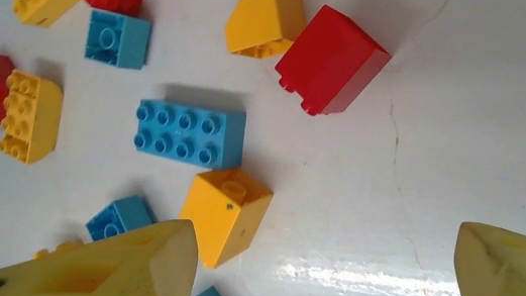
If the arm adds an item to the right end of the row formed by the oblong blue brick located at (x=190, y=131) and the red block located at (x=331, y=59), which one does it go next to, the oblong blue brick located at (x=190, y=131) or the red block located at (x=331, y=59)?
the red block

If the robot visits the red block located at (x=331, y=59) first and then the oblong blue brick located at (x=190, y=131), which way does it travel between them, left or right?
left

